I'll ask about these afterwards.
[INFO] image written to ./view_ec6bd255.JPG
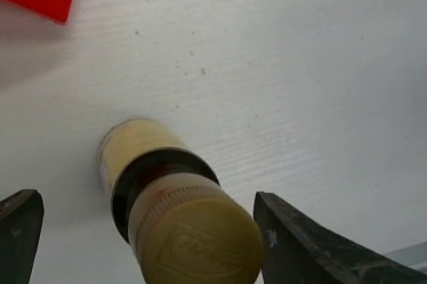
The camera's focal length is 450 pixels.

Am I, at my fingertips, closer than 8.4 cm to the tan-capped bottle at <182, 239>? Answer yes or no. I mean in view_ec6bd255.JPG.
yes

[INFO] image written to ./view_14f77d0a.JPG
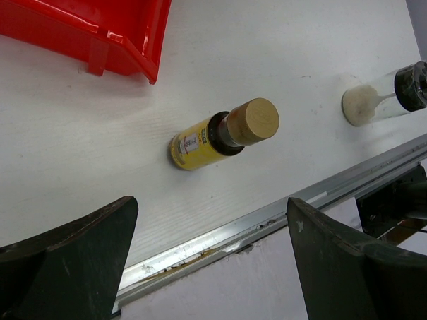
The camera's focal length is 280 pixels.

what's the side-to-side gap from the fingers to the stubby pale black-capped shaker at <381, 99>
right 23.2 cm

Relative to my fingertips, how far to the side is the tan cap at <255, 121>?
right 2.7 cm

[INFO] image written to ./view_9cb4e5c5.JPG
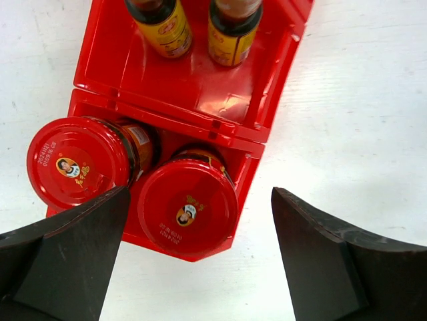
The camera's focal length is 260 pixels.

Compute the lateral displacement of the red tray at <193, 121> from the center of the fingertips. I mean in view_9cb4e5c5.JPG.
left 0.7 cm

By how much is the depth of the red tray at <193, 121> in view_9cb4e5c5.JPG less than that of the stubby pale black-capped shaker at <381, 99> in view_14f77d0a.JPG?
17.1 cm

